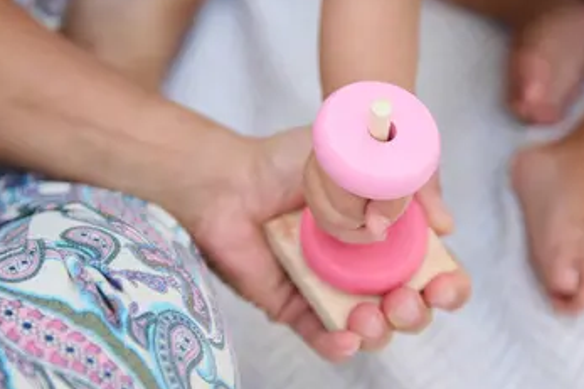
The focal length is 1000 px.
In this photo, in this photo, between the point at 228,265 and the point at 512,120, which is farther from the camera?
the point at 512,120

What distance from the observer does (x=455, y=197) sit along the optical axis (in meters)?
0.68

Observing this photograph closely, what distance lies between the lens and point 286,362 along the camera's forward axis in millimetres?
610

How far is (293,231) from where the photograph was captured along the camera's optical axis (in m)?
0.55

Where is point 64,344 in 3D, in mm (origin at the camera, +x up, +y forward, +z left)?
(-64, 433, 97)

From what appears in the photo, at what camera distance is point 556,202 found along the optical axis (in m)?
0.64

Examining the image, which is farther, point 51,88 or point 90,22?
point 90,22

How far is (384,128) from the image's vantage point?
416 millimetres

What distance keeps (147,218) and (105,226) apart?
0.18ft

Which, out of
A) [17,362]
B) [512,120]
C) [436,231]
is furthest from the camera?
[512,120]

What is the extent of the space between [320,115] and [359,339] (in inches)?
5.8

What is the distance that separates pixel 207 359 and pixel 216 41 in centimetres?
33

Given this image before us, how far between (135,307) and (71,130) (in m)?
0.17

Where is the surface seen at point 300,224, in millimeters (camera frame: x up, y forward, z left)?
(-17, 553, -5)

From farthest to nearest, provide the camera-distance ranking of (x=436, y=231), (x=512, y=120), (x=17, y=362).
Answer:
(x=512, y=120), (x=436, y=231), (x=17, y=362)

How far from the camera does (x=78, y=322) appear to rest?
1.45ft

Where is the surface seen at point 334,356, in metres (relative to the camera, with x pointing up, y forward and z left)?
(-0.09, 0.55, -0.02)

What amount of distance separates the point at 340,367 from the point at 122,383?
8.0 inches

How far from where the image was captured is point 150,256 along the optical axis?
1.62 ft

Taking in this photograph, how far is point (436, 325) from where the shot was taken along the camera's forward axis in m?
0.62

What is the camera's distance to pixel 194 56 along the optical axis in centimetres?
73

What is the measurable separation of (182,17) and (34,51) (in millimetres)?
152

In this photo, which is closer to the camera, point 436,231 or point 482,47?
point 436,231
